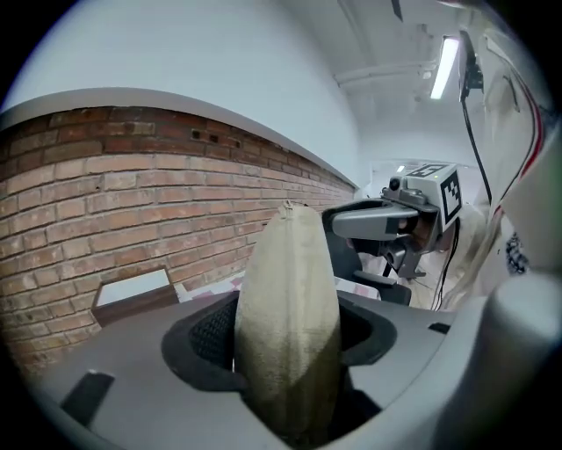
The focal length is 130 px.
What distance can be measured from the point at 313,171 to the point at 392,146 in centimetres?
212.3

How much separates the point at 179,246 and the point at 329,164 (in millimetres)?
1186

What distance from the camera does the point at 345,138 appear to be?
1.362 metres

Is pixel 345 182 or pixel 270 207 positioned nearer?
pixel 270 207

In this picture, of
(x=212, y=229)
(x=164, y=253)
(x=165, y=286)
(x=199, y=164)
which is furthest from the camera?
(x=212, y=229)

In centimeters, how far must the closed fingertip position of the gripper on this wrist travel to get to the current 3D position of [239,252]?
57.0

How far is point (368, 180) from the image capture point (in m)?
2.472

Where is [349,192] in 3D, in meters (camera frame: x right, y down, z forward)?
(1.349, -0.682, 2.367)

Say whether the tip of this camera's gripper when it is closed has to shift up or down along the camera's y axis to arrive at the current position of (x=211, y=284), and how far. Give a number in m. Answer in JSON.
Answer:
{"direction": "down", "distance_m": 0.202}

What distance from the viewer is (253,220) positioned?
682mm

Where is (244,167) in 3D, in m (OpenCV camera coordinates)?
(-0.172, -0.287, 0.596)

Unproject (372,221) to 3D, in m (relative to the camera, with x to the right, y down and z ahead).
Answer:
(0.101, -0.006, 0.128)

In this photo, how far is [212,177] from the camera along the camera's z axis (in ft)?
1.592

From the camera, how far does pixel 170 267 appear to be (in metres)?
0.396

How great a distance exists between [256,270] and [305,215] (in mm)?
53

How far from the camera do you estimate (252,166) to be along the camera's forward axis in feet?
2.067

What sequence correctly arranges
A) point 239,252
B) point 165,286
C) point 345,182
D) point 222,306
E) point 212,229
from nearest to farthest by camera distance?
point 222,306 < point 165,286 < point 212,229 < point 239,252 < point 345,182

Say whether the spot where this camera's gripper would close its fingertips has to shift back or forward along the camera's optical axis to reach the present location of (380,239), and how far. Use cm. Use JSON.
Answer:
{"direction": "forward", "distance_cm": 2.1}

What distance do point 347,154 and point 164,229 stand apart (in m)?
1.894

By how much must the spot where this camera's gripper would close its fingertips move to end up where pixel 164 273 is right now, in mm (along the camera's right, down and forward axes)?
(-307, 67, 159)

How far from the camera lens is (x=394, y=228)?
0.123 m

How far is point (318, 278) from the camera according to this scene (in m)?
0.072

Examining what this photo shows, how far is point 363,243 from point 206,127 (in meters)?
0.643

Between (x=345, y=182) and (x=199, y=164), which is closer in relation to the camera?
(x=199, y=164)

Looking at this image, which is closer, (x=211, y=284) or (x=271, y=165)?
(x=211, y=284)

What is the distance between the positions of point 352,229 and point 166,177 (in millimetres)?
542

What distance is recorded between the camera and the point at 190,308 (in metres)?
0.055
